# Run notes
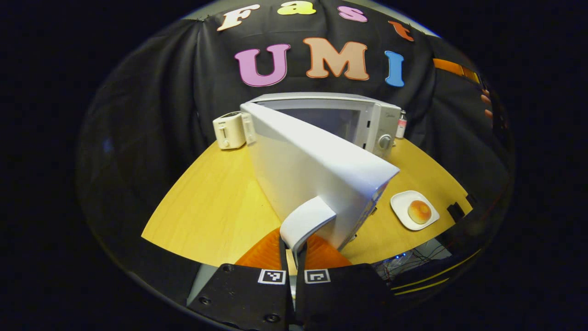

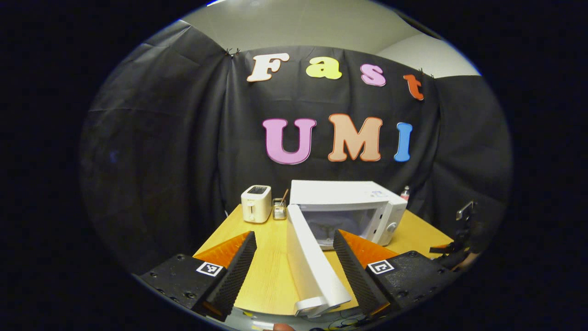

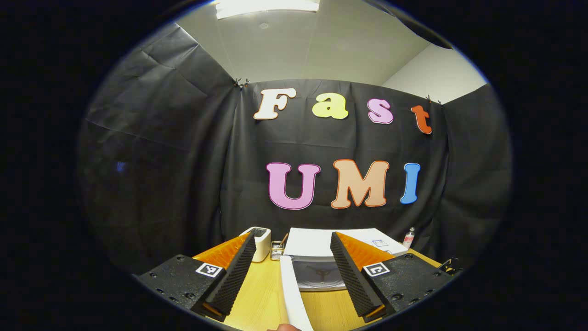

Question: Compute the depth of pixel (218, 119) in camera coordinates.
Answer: Approx. 79.6 cm

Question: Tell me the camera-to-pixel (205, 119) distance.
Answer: Approx. 68.7 cm

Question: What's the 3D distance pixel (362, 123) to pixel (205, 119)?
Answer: Approx. 94.3 cm

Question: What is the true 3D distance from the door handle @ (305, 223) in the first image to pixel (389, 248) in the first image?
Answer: Approx. 25.5 cm

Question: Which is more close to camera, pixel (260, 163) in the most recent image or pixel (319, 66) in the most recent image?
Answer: Pixel (260, 163) in the most recent image

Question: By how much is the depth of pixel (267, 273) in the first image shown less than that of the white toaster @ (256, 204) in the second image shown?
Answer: 56.9 cm

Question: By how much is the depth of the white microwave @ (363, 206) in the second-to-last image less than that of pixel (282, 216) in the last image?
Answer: 39.9 cm

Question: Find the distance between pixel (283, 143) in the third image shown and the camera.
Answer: Approx. 86.9 cm

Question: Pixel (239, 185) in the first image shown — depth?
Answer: Approx. 40.6 cm

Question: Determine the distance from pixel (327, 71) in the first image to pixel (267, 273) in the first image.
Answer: Approx. 83.5 cm

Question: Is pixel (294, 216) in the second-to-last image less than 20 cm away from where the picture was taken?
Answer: No

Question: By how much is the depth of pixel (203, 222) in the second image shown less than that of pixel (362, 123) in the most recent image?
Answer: 11.2 cm

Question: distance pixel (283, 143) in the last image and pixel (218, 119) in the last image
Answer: Approx. 46.2 cm

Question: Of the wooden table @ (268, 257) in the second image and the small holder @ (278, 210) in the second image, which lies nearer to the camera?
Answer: The wooden table

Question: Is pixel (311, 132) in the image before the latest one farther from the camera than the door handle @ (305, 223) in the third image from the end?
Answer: Yes

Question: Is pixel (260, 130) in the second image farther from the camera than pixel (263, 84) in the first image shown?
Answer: Yes

